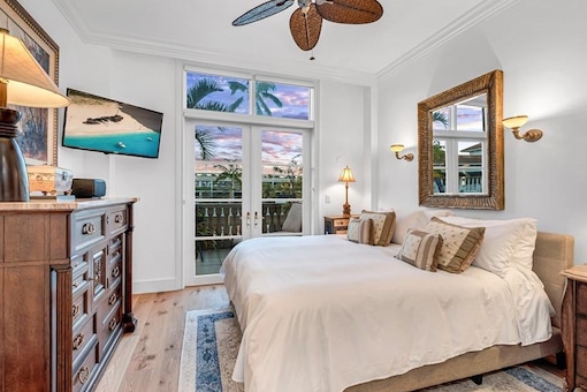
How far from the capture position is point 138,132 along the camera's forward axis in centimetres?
334

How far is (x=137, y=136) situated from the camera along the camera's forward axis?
3.34 meters

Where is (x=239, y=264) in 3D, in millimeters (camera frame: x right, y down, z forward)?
(-404, 521, 2287)

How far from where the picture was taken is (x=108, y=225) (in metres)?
1.95

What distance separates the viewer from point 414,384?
1.68m

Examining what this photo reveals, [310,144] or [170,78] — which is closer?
[170,78]

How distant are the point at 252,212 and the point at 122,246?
193 centimetres

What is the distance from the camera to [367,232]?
296cm

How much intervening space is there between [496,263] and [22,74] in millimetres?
2758

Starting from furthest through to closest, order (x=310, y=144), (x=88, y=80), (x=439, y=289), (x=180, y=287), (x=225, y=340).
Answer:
1. (x=310, y=144)
2. (x=180, y=287)
3. (x=88, y=80)
4. (x=225, y=340)
5. (x=439, y=289)

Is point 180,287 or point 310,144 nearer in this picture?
point 180,287

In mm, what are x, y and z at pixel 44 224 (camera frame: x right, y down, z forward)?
(-987, 111, 1213)

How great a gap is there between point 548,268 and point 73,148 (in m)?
4.05

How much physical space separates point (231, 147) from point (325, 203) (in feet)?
5.15

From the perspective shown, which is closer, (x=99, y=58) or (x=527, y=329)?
(x=527, y=329)

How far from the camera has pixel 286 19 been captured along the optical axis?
2915mm

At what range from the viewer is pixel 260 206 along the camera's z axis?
428cm

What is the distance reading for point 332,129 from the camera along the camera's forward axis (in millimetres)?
4463

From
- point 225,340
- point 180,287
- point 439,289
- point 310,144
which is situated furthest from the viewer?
point 310,144

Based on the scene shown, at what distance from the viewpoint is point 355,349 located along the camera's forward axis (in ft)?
4.95

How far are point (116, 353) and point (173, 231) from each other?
1.67 metres

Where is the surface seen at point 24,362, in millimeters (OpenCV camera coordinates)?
(-1050, 651, 1200)

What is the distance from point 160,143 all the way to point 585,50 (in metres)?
4.02
